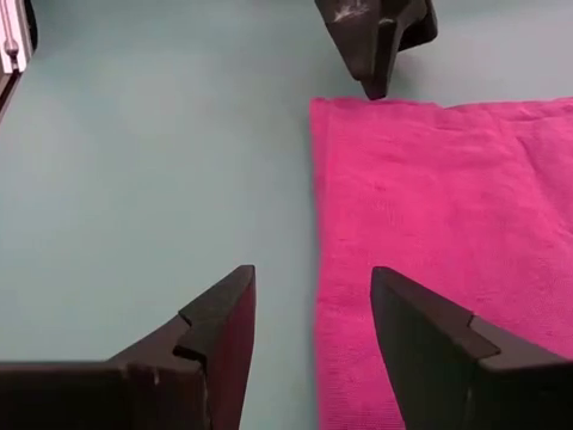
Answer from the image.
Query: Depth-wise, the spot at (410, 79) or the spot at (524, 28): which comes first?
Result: The spot at (410, 79)
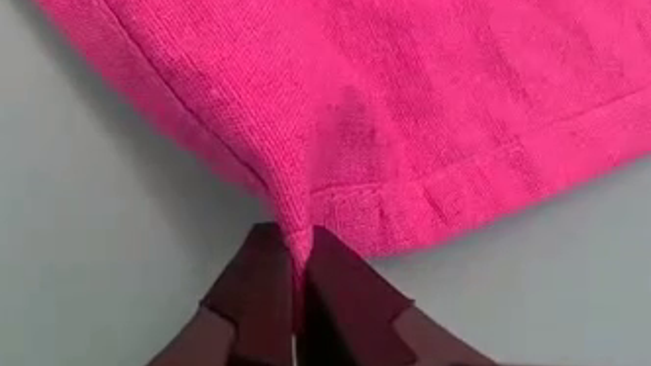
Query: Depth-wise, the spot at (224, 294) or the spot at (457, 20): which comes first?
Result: The spot at (224, 294)
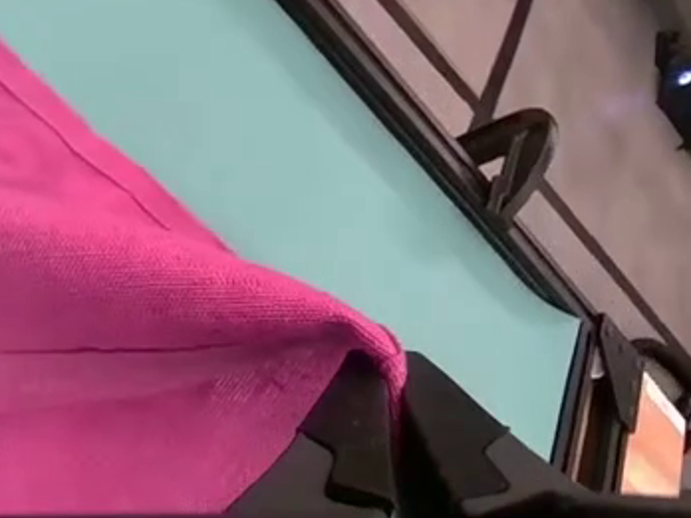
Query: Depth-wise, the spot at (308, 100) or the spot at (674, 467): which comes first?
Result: The spot at (308, 100)
